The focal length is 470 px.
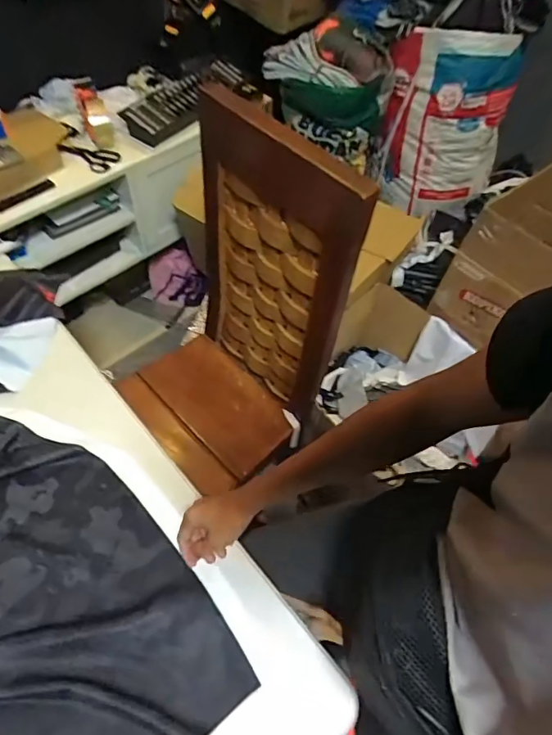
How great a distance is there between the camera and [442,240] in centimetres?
141.9

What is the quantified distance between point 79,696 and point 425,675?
432 millimetres

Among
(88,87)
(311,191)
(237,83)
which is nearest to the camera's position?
(311,191)

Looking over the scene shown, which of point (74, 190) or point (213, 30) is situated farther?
point (213, 30)

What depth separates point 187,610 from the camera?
0.626 metres

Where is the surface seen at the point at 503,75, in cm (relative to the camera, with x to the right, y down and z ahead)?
(57.8, -74.2, 120.6)

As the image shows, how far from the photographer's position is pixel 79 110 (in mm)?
1302

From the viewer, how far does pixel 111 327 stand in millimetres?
1750

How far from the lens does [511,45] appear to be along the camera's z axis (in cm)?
116.0

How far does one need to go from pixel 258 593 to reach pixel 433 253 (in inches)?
43.99

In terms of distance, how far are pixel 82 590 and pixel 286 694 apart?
30.6cm

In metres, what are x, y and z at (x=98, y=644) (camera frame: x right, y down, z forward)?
(-0.228, 0.357, 0.611)

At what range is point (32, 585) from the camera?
654 mm

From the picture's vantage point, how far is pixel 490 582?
327mm

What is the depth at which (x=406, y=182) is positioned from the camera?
1.411m

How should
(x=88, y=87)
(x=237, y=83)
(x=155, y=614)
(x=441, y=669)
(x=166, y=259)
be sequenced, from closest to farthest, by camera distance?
(x=441, y=669) < (x=155, y=614) < (x=88, y=87) < (x=237, y=83) < (x=166, y=259)

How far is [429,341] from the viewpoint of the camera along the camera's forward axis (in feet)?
4.143

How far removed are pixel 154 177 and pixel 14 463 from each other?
967 mm

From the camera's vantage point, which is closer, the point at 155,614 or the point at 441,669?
the point at 441,669

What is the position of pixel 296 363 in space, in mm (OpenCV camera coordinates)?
(46, -8, 1054)

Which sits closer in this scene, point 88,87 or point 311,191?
point 311,191

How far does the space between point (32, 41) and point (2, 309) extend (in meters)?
0.919

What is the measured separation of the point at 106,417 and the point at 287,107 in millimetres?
1014
